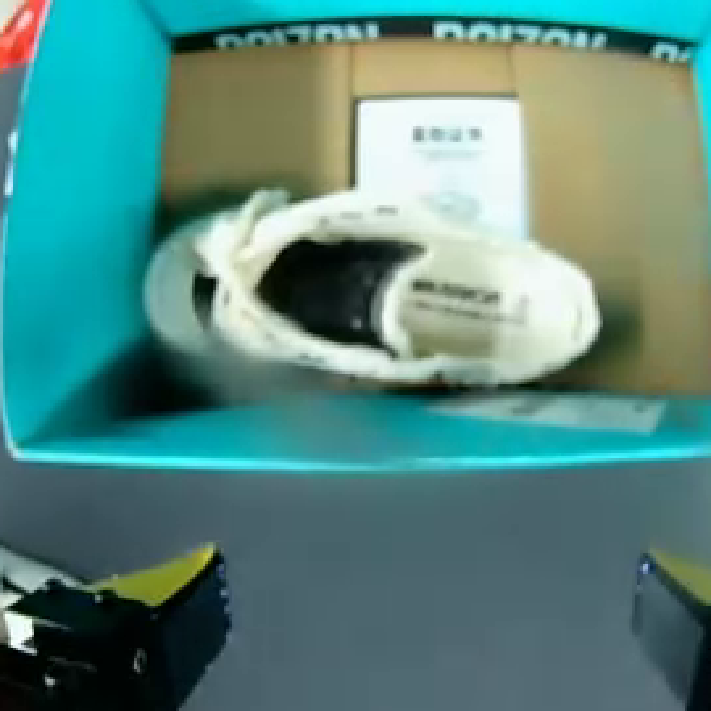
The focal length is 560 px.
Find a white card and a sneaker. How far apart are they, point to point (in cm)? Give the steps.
White card: pixel (448, 151), depth ≈ 34.6 cm
Sneaker: pixel (356, 283), depth ≈ 26.9 cm
Offset in the image plane ≈ 11.0 cm
Depth offset = 34.6 − 26.9 = 7.7 cm
Distance = √(offset in the image plane² + depth offset²) = √(11.0² + 7.7²) = 13.4 cm
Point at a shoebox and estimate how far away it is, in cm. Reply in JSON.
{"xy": [209, 64], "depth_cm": 33.7}
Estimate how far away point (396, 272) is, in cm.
26.3
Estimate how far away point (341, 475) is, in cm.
34.7
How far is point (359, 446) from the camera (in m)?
0.205
